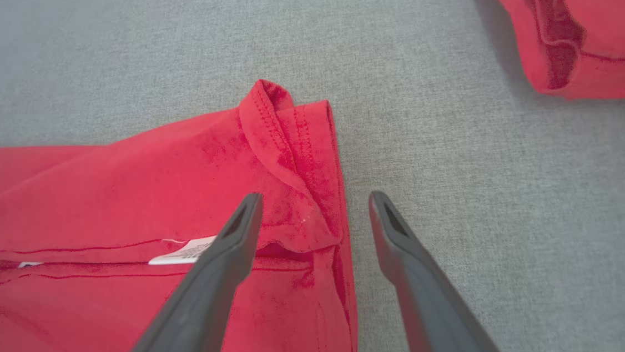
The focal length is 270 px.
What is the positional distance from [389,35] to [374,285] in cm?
15.3

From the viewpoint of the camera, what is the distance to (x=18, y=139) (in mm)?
208

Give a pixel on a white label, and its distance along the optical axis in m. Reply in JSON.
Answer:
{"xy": [182, 252], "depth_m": 0.156}

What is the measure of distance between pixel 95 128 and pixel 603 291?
0.31 meters

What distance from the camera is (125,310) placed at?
0.508 feet

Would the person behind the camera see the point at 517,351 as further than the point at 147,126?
No

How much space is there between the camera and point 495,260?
4.99 inches

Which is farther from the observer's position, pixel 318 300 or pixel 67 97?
pixel 67 97

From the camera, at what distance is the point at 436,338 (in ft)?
0.18

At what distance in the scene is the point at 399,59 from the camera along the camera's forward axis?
17.0 centimetres

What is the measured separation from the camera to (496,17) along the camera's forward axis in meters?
0.17

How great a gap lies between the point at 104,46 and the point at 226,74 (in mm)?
122

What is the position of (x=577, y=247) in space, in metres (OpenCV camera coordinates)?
(0.129, 0.034, 0.121)

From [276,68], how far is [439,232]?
0.467ft

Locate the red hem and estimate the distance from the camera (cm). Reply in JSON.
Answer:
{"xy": [324, 194], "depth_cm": 14.4}

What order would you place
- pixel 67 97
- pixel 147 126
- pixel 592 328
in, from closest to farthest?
pixel 592 328
pixel 147 126
pixel 67 97

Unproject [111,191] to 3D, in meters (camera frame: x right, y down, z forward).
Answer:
(-0.122, 0.010, 0.167)

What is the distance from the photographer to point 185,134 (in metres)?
0.16

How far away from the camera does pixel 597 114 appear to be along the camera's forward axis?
137 mm
